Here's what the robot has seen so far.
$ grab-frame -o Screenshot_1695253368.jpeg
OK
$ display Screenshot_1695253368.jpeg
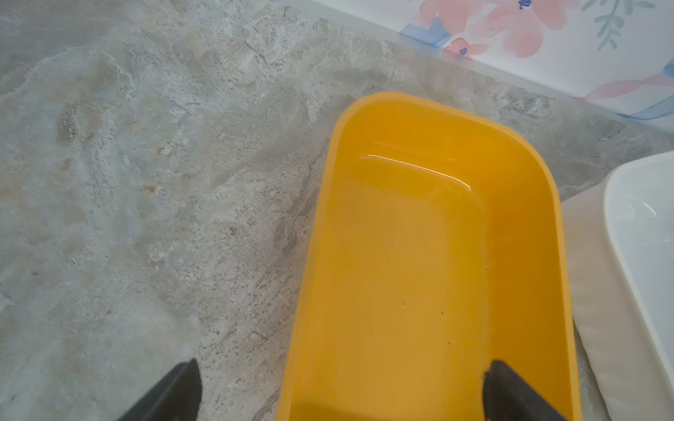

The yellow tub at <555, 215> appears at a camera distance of 223 mm.
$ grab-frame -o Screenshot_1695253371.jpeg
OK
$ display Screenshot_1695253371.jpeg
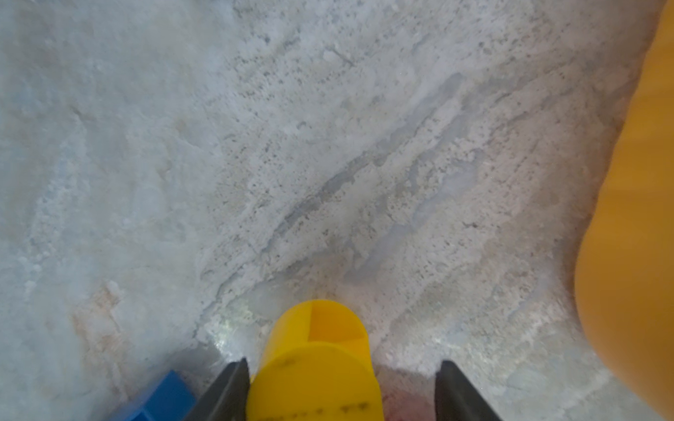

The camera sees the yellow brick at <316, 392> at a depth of 95 mm.
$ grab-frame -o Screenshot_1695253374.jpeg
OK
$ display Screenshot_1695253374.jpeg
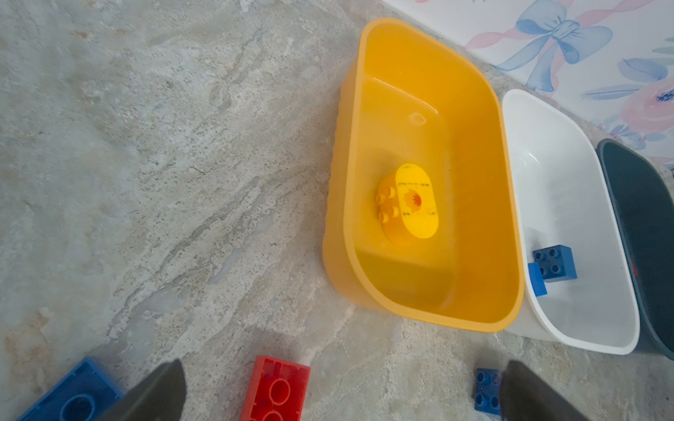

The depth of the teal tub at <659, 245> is 446 mm.
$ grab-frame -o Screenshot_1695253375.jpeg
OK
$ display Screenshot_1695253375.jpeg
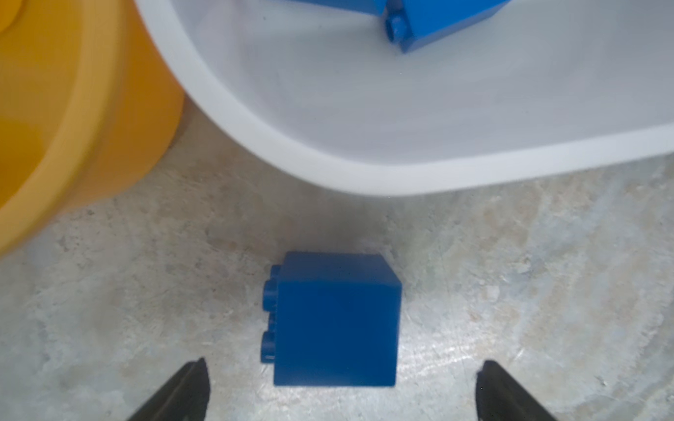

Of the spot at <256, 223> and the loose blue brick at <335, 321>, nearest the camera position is the loose blue brick at <335, 321>.
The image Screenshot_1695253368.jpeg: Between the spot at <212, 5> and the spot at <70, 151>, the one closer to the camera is the spot at <70, 151>.
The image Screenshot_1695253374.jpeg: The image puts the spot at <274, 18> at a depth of 317 mm.
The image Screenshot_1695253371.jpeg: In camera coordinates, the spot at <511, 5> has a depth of 115 mm.
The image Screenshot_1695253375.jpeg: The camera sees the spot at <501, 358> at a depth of 143 mm.
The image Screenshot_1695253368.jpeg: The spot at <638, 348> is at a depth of 225 mm.
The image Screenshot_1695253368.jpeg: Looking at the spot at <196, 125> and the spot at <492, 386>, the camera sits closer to the spot at <492, 386>.
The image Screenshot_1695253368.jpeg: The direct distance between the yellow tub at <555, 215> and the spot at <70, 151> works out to 338 mm.
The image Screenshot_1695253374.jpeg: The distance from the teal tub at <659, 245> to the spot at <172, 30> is 630 mm.
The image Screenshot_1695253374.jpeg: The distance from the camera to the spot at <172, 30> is 265 mm.
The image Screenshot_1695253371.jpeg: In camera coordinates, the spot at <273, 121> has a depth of 117 mm.
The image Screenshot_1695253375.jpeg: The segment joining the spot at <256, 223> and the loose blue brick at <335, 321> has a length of 48 mm.
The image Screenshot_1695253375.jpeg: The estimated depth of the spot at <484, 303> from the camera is 139 mm.
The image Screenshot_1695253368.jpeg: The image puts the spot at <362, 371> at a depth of 230 mm.
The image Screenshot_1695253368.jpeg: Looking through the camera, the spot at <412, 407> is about 230 mm away.
